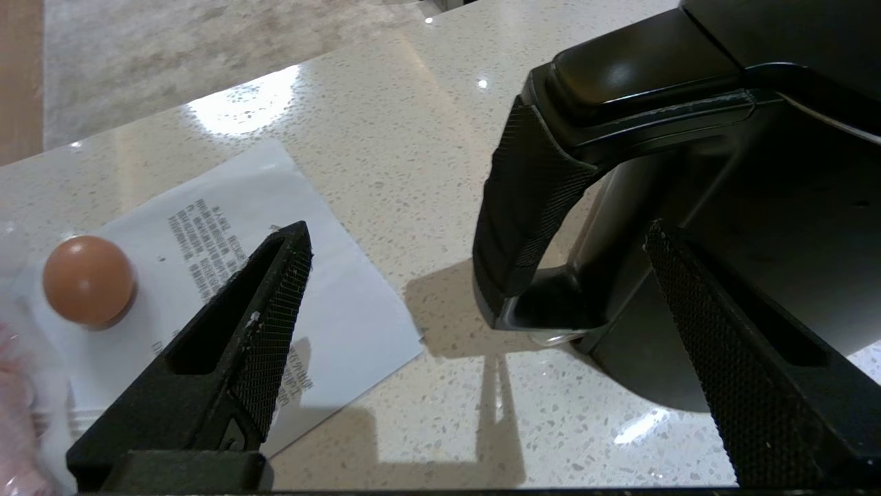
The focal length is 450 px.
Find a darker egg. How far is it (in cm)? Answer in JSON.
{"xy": [88, 280], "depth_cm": 25.4}
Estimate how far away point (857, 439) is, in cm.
6.4
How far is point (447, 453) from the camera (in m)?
0.224
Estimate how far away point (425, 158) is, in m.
0.325
